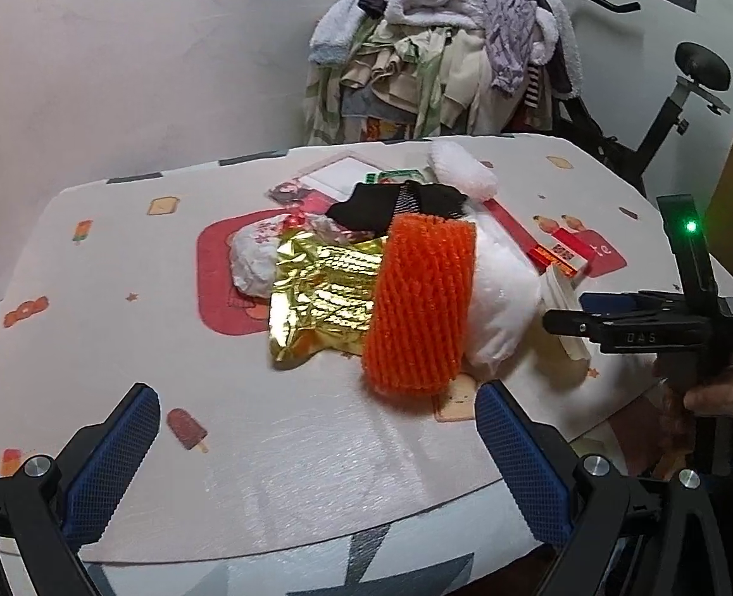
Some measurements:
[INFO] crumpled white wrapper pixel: (254, 260)
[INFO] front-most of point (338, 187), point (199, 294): Point (199, 294)
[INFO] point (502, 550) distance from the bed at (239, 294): Not in view
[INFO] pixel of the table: (317, 460)
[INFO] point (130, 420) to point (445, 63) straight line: 93.8 cm
